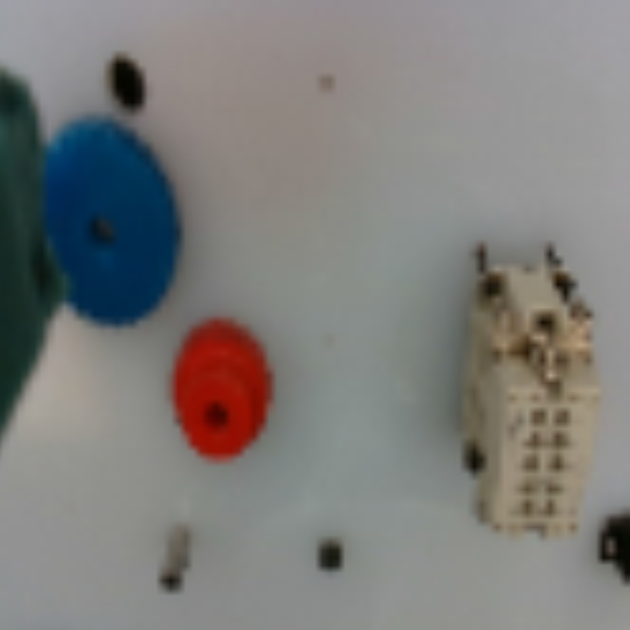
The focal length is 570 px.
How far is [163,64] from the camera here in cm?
20.9

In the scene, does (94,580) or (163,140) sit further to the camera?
(94,580)

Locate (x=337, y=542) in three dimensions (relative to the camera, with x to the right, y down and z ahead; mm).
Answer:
(12, 116, 275)

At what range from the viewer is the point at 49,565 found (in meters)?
0.30

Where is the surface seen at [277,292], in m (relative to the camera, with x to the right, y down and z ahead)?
(-0.016, -0.009, 0.236)

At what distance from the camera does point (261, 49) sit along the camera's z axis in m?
0.21

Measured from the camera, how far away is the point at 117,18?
207 mm

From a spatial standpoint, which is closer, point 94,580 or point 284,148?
point 284,148

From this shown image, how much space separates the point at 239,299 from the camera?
238 millimetres

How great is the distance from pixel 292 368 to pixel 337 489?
0.221 ft

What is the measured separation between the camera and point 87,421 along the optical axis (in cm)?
26.6

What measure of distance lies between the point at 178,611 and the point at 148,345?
0.17 m

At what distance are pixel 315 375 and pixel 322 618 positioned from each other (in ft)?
0.49

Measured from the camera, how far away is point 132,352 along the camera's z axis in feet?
0.83

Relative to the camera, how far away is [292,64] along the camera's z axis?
0.21 meters

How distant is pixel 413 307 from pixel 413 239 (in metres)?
0.03
